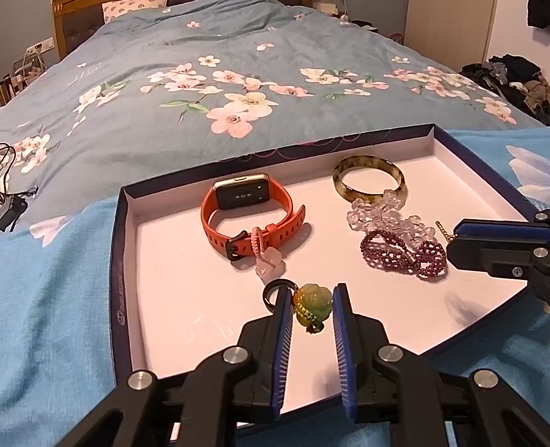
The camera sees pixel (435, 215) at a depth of 22.7 centimeters.
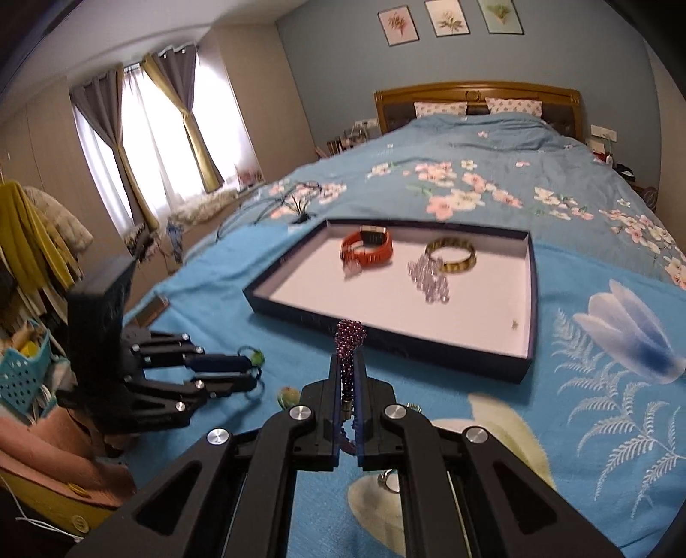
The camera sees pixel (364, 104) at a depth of 204.9 centimeters.
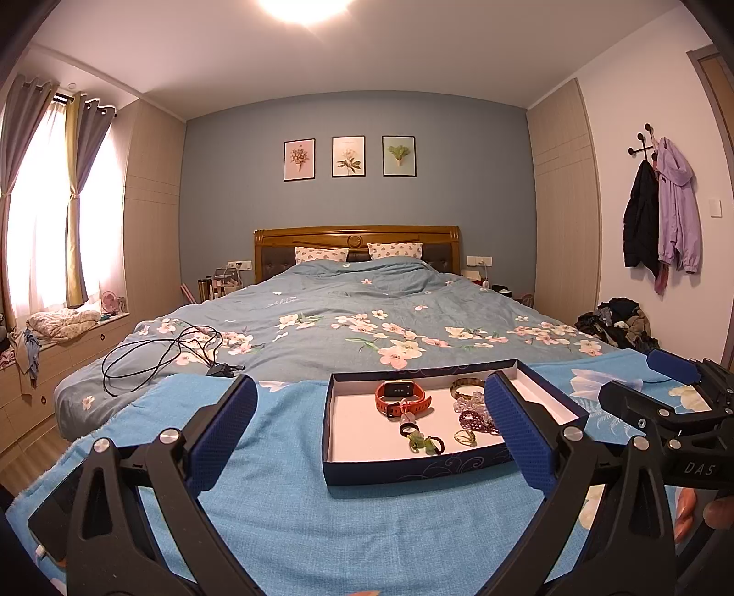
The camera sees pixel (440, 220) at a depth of 237.9 centimeters.
